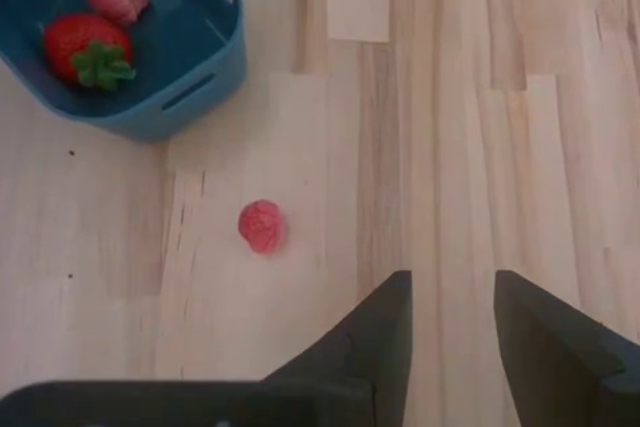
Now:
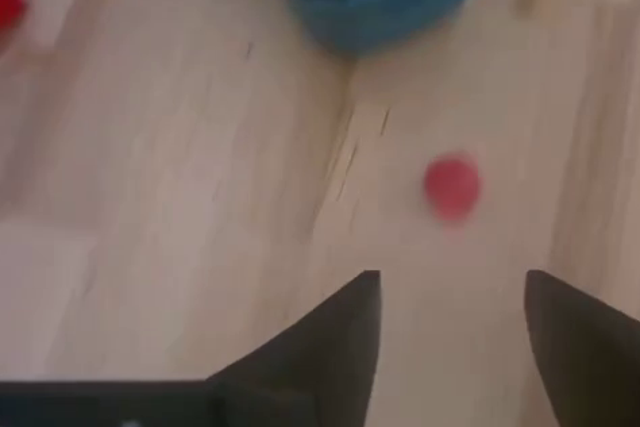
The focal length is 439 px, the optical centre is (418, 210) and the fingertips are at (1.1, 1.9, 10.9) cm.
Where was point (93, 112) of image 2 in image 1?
out of view
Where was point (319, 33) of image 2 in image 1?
[127, 133]
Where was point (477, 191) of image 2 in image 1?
[286, 223]
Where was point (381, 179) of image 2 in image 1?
[208, 232]
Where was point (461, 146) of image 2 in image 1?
[268, 189]
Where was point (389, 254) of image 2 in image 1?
[226, 295]
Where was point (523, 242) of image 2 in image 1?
[332, 252]
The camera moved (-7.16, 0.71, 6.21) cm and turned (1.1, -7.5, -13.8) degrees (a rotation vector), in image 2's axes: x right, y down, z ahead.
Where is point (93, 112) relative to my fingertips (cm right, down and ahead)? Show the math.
In image 1: out of view, so can't triangulate
Depth by eye ≈ 20.3 cm
Right of the camera ≈ -15.2 cm
Down from the camera ≈ -4.6 cm
From the fingertips = (right, down, depth) - fingertips = (-15.2, -4.6, 20.3) - (1.1, 1.9, 10.9) = (-16.3, -6.5, 9.4) cm
Between the fingers? no
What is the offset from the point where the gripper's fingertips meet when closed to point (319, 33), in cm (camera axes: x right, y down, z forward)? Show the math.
In image 1: (127, 133)
Lens distortion: small
Without the rotation = (127, 133) rotated by (-1.1, 7.5, 13.8) degrees = (227, 91)
Disparity in x = 227 - 319 = -92 px
Pixels from centre = 227 - 418 = -191 px
Depth = (focal length · move right - pixels from centre · move ahead) / disparity = (439 · (-7.16) - (-191) · 6.21) / (-92) = (-3143.24 - (-1186.11)) / (-92) = -1957.13 / (-92) = 21.3 cm
Right of the camera = (x - centre x) · depth / focal length = (319 - 418) · 21.3 / 439 = -4.8 cm
Down from the camera = (y - centre y) · depth / focal length = (33 - 210) · 21.3 / 439 = -8.6 cm
From the fingertips = (right, down, depth) - fingertips = (-4.8, -8.6, 21.3) - (1.1, 1.9, 10.9) = (-5.9, -10.5, 10.4) cm
Between the fingers? no
